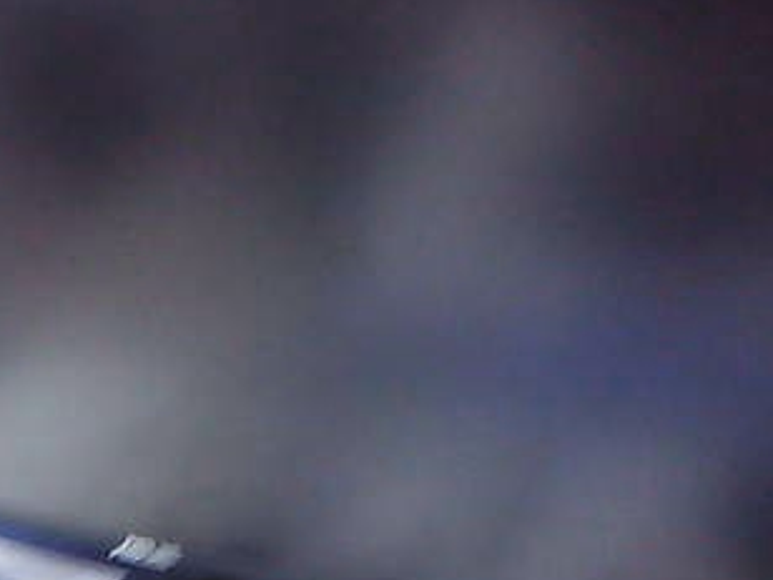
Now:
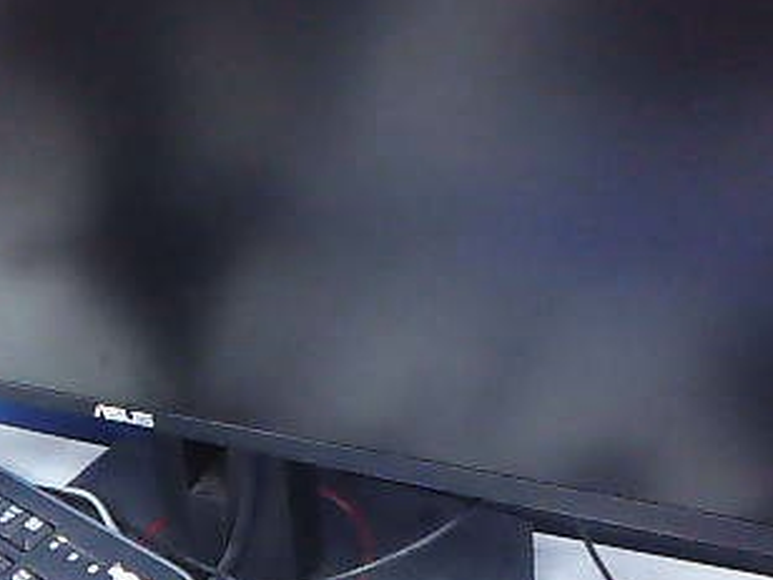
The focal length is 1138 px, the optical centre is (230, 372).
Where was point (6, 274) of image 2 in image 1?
[36, 408]
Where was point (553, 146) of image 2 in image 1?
[551, 311]
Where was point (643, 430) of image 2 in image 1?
[641, 578]
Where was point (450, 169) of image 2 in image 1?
[456, 327]
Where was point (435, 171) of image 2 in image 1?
[442, 329]
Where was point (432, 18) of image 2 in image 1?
[440, 194]
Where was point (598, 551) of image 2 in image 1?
out of view
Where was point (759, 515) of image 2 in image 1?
out of view
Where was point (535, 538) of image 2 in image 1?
out of view
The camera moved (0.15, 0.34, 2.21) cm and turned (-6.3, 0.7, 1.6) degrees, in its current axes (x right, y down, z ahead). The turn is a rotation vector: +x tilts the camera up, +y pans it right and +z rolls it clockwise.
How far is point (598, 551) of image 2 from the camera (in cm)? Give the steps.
Same point in image 1: out of view, so can't triangulate
Estimated depth ≈ 54.5 cm
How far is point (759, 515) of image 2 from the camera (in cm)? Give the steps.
Same point in image 1: out of view, so can't triangulate
Estimated depth ≈ 33.6 cm
